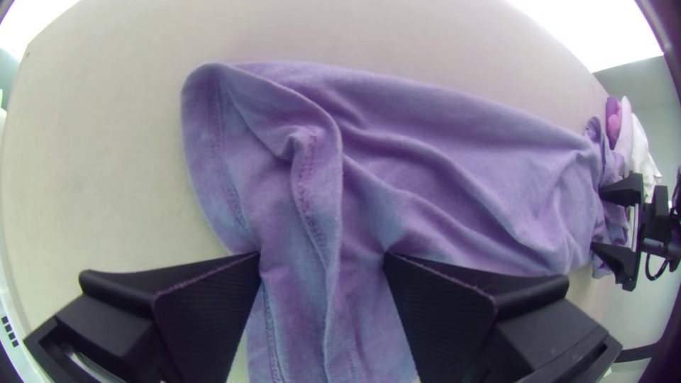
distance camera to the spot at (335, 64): 5 inches
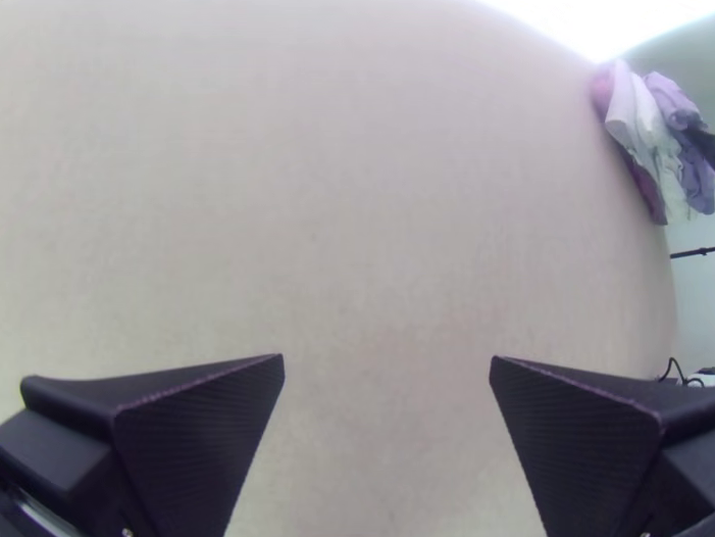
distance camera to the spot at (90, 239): 6 inches
